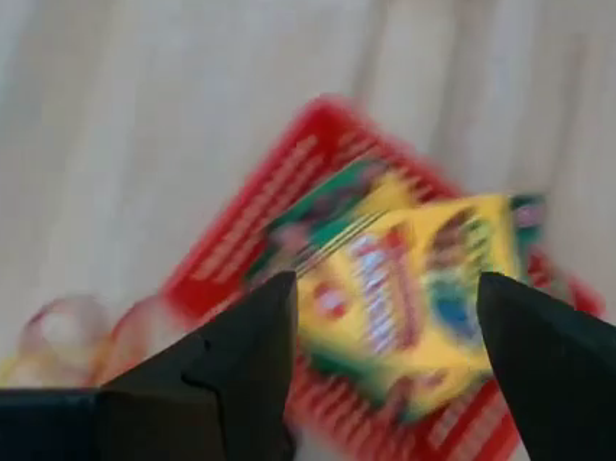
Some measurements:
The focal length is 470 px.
Prompt: Tell me whether the red tray at 249,223 is left or right of the end effector.
Response: Left

Prompt: What's the camera's distance to the red tray at 249,223? In millimeters, please. No need to be exact.
Response: 201 mm

